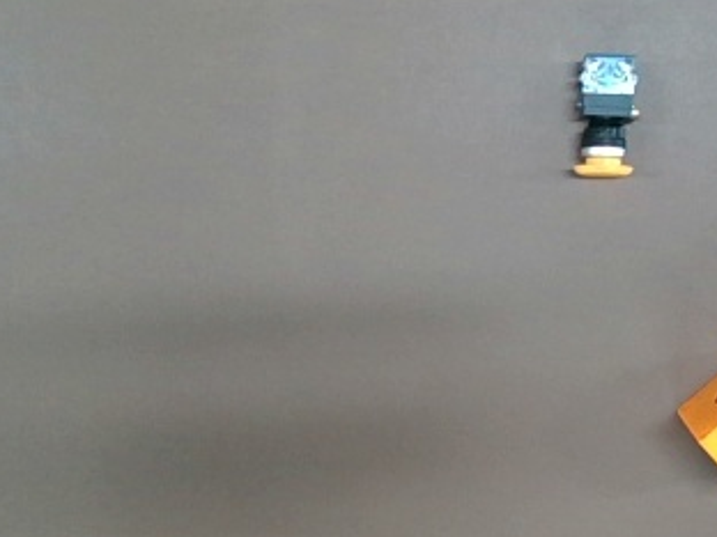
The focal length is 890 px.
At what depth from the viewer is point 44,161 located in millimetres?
650

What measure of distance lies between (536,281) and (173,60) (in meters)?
0.288

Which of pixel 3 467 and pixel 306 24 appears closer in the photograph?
pixel 306 24

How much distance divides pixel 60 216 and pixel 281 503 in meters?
0.254

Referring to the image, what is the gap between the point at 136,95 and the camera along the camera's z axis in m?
0.634

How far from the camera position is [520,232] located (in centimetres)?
60.3

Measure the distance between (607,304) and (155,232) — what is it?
1.042 ft

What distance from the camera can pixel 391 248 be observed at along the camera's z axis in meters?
0.618

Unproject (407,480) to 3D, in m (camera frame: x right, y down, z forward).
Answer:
(0.036, 0.153, 0.637)

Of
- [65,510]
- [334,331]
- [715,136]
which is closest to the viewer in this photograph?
[715,136]

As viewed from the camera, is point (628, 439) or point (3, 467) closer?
point (628, 439)

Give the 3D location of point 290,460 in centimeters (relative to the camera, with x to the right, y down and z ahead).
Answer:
(-4.7, 13.8, 64.8)

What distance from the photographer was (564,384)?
61.0 cm

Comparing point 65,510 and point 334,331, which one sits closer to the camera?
point 334,331

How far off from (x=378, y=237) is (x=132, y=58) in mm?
204

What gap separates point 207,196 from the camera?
0.634 metres

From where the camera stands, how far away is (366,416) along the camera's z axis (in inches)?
25.02

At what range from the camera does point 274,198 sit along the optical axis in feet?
2.058

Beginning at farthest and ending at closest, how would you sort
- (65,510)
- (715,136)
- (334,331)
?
(65,510) > (334,331) > (715,136)

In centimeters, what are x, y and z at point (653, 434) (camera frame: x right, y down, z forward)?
(20.8, 11.8, 60.4)

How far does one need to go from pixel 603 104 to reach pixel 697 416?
0.706 ft

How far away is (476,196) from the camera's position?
60.5 cm

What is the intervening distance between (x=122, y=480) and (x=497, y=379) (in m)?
0.281
